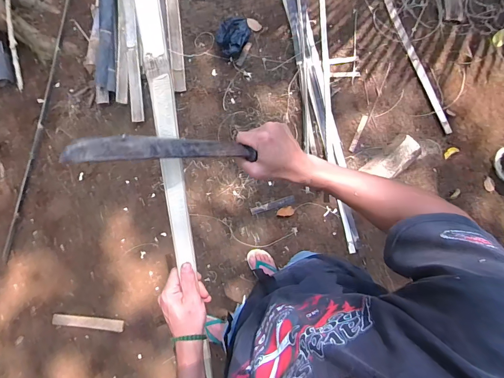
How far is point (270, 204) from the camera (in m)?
1.568
